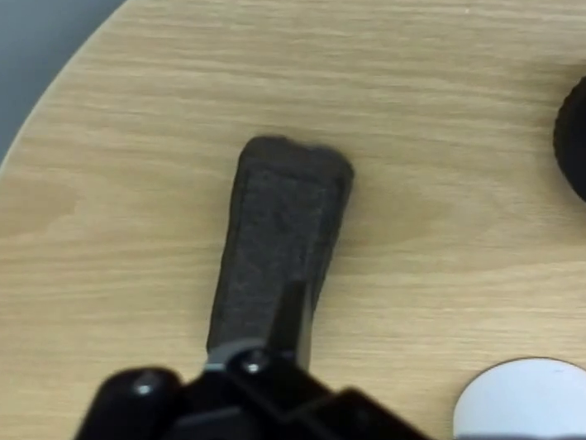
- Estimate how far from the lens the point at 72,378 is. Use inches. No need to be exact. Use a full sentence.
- From the lens, the point at 72,378 is about 15 inches away.
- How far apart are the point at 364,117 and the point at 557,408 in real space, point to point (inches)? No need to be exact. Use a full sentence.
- In the real scene, the point at 364,117 and the point at 557,408 are separated by 7 inches, point to point.
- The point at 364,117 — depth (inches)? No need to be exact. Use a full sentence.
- The picture puts the point at 364,117 at a depth of 11 inches.
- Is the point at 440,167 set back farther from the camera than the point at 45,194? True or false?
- false
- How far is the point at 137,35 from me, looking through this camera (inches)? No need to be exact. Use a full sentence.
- The estimated depth of the point at 137,35 from the camera is 11 inches.
